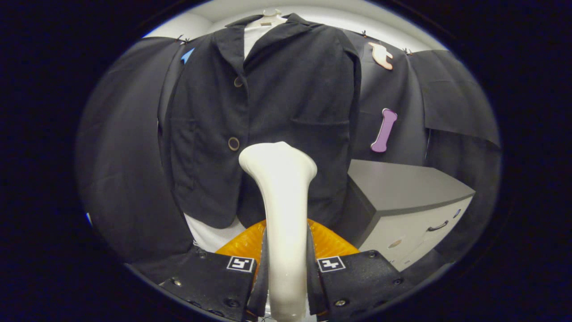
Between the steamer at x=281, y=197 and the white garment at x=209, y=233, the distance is 0.28 metres.
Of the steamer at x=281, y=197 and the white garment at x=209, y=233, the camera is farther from the white garment.
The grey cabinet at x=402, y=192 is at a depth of 0.21 metres.
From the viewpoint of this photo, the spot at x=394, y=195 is 0.20 metres away.
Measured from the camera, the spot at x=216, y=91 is 0.21 metres away.
